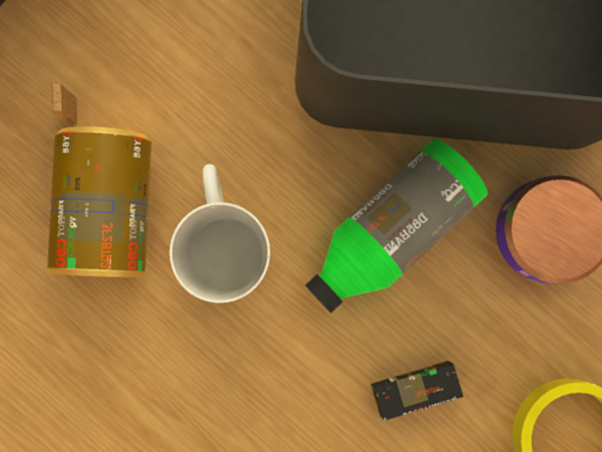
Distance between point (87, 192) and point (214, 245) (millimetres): 119
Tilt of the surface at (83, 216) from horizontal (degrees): 7
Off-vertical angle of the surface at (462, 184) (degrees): 73
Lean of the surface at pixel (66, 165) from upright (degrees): 57
